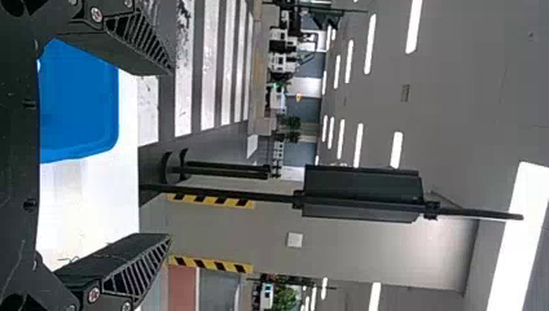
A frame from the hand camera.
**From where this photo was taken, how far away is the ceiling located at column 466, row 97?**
266 centimeters

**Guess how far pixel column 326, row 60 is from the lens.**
1041 centimeters

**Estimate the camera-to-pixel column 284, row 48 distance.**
907 centimeters

